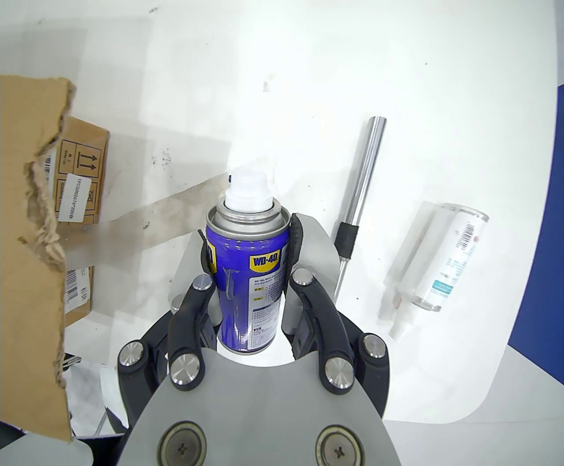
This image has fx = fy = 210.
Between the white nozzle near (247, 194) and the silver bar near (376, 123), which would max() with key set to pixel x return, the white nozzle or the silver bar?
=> the silver bar
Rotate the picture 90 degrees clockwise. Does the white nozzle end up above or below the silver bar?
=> above
